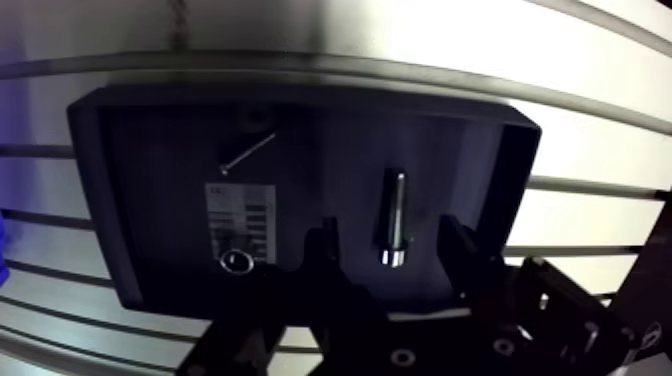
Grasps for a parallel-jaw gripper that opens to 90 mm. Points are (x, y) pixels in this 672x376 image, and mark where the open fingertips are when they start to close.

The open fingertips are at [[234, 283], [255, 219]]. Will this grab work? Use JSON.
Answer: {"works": true}

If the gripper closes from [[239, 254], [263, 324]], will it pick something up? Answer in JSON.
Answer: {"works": false, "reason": "finger_hits_object"}

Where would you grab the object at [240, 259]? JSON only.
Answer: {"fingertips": [[221, 207], [256, 289]]}

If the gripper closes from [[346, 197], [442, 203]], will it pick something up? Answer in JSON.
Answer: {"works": true}

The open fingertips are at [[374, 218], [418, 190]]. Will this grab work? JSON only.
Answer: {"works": false, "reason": "slips"}

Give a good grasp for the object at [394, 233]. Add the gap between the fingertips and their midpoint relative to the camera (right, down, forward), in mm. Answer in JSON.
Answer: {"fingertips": [[363, 213], [424, 216]], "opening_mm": 32, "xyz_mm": [37, 12, 193]}

